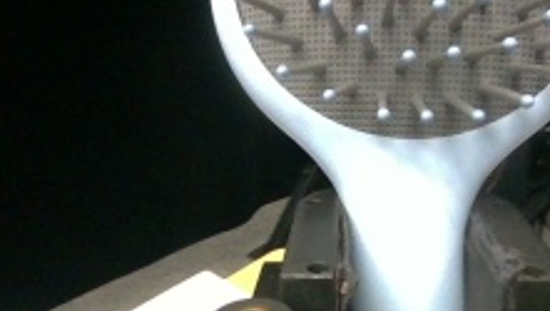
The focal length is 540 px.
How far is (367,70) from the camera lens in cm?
8.3

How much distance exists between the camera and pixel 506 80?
8.0 centimetres

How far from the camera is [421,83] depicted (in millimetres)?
81

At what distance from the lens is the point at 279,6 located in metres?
0.086

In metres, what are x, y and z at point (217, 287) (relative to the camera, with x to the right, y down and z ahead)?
(-0.049, 0.116, 0.474)

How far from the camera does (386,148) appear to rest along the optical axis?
8.2 cm

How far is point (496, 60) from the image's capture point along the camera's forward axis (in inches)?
3.17

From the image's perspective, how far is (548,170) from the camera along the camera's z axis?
1.587 m

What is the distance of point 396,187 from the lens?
81 millimetres

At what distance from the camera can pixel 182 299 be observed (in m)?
0.466

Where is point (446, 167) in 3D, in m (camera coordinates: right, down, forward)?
(0.026, 0.002, 0.080)

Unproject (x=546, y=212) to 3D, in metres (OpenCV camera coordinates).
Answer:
(0.878, 0.182, 1.645)

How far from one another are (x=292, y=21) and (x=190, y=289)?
0.422 metres
